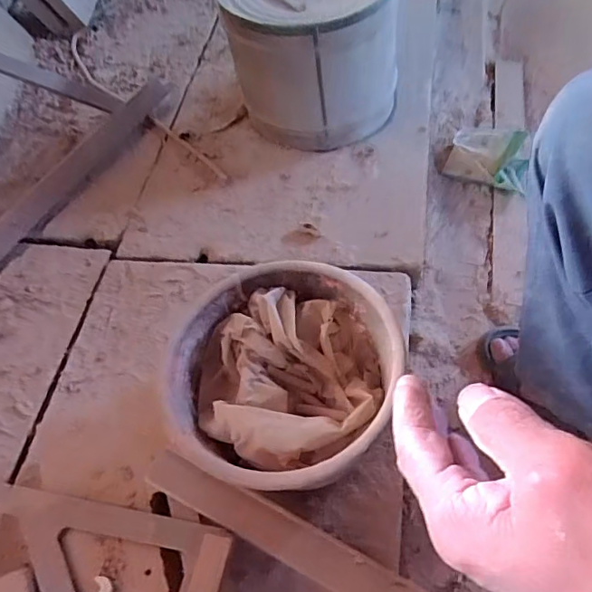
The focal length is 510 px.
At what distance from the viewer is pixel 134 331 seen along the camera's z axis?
751 millimetres

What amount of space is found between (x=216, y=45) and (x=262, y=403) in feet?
2.811

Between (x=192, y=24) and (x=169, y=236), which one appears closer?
(x=169, y=236)

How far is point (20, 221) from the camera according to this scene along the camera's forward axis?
857 millimetres

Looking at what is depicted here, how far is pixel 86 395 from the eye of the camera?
2.336ft

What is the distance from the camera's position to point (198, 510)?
1.701 ft

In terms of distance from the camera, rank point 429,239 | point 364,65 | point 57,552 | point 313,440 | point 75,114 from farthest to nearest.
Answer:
point 75,114, point 429,239, point 364,65, point 57,552, point 313,440

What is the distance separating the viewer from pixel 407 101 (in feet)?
3.248

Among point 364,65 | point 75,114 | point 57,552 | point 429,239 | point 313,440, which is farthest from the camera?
point 75,114

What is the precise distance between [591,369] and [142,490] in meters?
0.488

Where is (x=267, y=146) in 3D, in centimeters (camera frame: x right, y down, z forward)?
(-4.5, -25.8, 90.4)

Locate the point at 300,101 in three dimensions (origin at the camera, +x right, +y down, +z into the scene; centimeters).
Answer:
(1.0, -30.1, 81.0)

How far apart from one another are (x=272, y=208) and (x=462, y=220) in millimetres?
313

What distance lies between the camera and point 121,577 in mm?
498

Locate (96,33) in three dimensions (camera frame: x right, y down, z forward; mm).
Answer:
(-416, -555, 1153)

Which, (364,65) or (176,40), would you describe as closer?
(364,65)

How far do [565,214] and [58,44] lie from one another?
112.3 centimetres

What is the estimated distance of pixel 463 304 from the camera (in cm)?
76.9

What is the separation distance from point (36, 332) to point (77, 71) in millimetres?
595

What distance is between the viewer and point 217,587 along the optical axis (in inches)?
18.86

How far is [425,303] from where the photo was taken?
77.4cm

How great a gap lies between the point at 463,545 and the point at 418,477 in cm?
3.3
